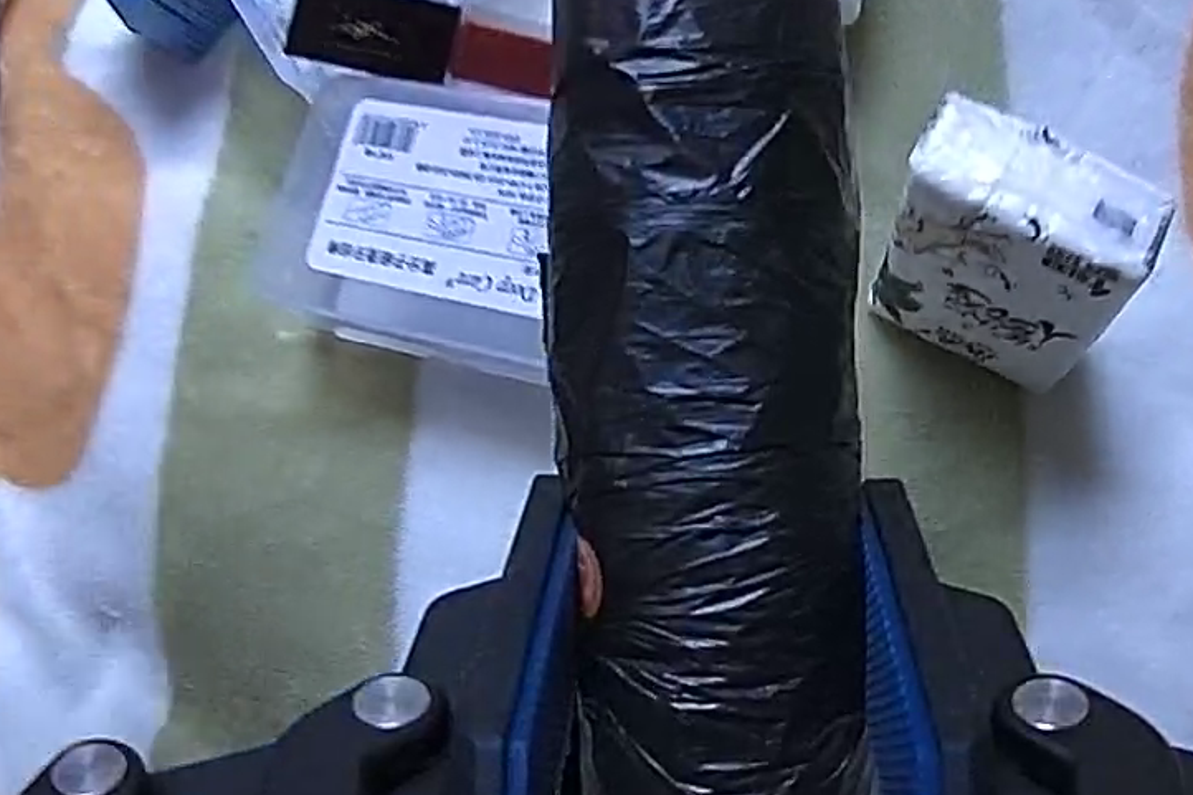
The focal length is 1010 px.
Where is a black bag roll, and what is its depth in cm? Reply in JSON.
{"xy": [709, 367], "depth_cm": 10.6}
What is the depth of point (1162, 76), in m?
0.253
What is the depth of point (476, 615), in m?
0.090
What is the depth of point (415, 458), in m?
0.260
